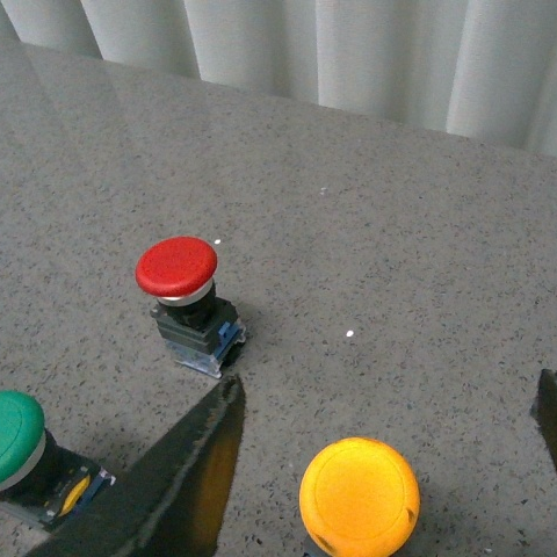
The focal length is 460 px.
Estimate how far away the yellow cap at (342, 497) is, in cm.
14.4
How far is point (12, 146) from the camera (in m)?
0.440
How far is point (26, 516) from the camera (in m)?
0.173
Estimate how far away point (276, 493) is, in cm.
22.0
